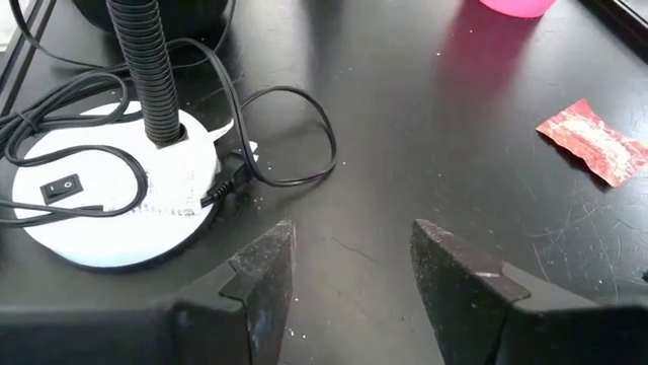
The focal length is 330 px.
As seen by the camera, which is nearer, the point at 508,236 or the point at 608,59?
the point at 508,236

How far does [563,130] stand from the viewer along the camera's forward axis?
325mm

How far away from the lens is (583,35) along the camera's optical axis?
436 mm

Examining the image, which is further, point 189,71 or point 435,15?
point 435,15

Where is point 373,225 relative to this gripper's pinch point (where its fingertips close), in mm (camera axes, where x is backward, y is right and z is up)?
(-138, 27, -15)

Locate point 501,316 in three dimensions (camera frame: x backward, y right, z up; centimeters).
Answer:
(-6.2, 3.4, -2.6)

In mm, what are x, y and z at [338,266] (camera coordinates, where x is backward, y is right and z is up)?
(-227, 11, -59)

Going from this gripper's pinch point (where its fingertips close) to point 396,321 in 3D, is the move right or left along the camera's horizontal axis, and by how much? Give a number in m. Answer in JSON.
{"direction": "right", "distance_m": 0.036}

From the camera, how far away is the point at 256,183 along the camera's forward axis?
0.256 meters

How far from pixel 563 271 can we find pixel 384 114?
0.628 ft

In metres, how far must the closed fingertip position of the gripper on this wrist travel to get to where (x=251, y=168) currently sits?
0.118

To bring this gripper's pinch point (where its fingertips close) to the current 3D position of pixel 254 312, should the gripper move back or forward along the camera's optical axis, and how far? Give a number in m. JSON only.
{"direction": "back", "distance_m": 0.046}

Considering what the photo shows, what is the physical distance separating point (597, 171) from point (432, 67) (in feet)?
0.613

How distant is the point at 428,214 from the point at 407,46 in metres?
0.220

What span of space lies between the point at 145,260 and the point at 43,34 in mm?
282

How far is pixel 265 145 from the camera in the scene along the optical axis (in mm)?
277

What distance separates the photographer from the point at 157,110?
0.191 m

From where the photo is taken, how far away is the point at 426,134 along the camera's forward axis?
0.304 meters

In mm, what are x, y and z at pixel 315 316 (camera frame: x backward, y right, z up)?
(-207, -5, -86)

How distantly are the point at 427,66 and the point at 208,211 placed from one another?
0.922 ft

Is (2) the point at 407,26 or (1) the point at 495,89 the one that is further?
(2) the point at 407,26

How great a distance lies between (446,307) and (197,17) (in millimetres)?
325

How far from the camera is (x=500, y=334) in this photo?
0.205 ft

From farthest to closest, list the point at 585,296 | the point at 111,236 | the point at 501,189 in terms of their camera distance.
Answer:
the point at 501,189
the point at 585,296
the point at 111,236

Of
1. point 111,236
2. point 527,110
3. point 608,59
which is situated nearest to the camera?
point 111,236

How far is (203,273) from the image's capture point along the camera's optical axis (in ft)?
0.705

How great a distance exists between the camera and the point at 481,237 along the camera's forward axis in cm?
25.0
